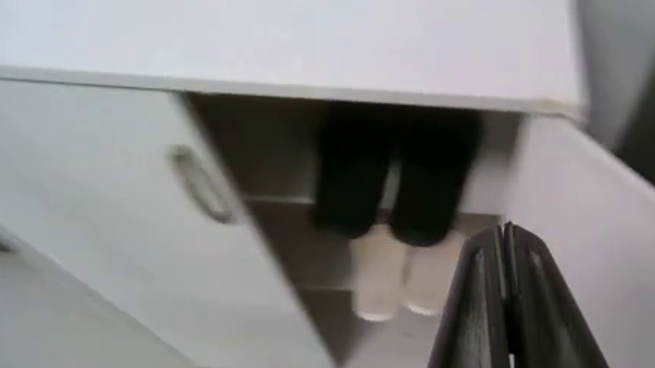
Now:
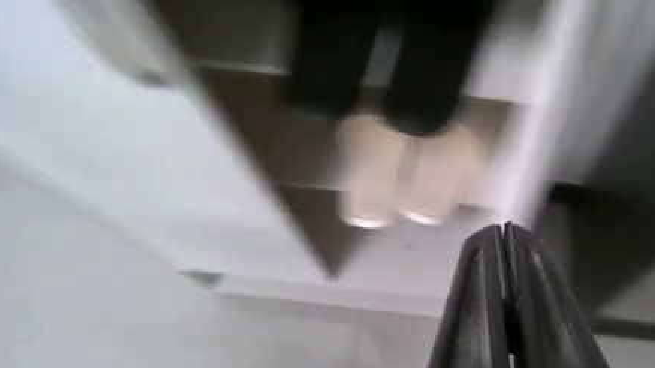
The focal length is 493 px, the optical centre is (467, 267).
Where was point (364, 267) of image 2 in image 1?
[367, 356]
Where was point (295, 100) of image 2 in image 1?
[326, 224]
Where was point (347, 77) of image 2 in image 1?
[366, 204]
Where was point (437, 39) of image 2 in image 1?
[433, 173]
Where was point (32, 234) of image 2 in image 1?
[60, 344]
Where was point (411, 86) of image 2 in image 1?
[416, 208]
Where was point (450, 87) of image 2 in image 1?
[449, 206]
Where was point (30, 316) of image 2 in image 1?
out of view
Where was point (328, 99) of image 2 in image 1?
[352, 222]
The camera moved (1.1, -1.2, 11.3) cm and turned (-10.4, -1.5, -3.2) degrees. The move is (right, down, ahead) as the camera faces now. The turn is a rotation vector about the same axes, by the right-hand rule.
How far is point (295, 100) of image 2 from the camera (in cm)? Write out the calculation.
In image 1: (326, 224)
Lens distortion: small
Corrected for the turn = (326, 224) rotated by (10.4, 1.5, 3.2) degrees = (341, 124)
Parallax in x = 341 - 295 = 46 px
Pixels from centre = 341 - 467 = -126 px
Depth = (focal length × move right - pixels from centre × move ahead) / parallax = (493 × 1.1 - (-126) × 11.3) / 46 = (542.3 - (-1423.8)) / 46 = 1966.1 / 46 = 42.7 cm
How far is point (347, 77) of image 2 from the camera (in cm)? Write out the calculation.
In image 1: (366, 204)
Lens distortion: small
Corrected for the turn = (366, 204) rotated by (10.4, 1.5, 3.2) degrees = (382, 105)
Parallax in x = 382 - 347 = 35 px
Pixels from centre = 382 - 467 = -85 px
Depth = (focal length × move right - pixels from centre × move ahead) / parallax = (493 × 1.1 - (-85) × 11.3) / 35 = (542.3 - (-960.5)) / 35 = 1502.8 / 35 = 42.9 cm
